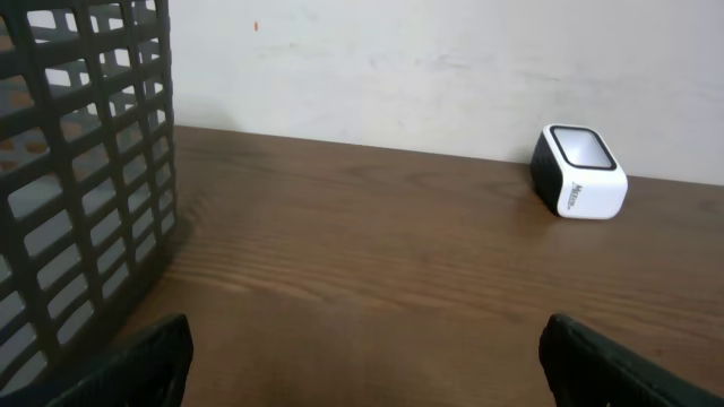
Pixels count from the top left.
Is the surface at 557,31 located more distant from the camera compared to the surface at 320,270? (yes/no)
Yes.
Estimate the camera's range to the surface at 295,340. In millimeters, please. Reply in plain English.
The camera is 285 millimetres from the surface at 295,340.
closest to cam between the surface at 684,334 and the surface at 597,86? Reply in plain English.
The surface at 684,334 is in front.
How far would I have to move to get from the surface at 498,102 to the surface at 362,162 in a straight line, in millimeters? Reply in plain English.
Straight line: 232 millimetres.
